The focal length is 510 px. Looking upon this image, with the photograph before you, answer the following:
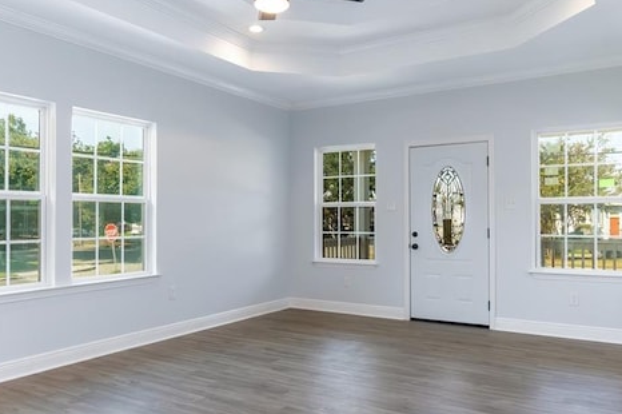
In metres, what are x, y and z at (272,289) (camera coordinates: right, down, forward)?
(-0.50, 1.10, 6.87)

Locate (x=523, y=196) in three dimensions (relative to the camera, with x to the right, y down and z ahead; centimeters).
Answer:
(230, -11, 550)

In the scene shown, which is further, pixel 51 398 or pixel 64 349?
pixel 64 349

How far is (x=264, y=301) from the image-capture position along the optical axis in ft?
22.1

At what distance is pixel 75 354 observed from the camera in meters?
4.46

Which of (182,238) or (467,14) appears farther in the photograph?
(182,238)

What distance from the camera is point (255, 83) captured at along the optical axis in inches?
237

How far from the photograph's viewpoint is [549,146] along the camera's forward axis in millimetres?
5461

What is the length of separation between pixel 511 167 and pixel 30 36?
4761mm

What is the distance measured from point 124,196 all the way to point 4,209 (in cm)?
113

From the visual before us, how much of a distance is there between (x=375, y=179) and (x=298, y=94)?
146 cm

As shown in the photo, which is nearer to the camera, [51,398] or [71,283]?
[51,398]

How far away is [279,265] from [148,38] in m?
3.49

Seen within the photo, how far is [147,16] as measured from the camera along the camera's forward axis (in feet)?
14.3

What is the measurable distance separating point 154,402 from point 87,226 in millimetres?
1936

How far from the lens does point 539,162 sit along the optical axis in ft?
18.0

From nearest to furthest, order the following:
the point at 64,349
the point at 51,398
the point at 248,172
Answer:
the point at 51,398 → the point at 64,349 → the point at 248,172

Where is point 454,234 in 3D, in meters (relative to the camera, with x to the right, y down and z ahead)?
(1.67, 0.32, 5.95)

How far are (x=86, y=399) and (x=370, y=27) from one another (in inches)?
157

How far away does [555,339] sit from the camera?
16.8 ft

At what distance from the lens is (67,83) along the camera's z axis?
14.7 feet

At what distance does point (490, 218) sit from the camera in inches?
225

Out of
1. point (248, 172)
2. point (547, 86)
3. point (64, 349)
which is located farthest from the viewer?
point (248, 172)
